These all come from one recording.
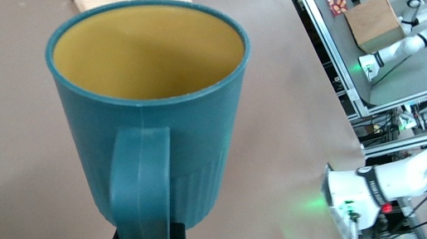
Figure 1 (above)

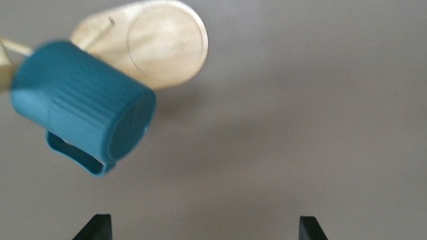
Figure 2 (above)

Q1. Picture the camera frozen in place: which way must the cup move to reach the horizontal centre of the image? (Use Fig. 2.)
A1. right

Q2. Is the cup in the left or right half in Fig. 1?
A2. left

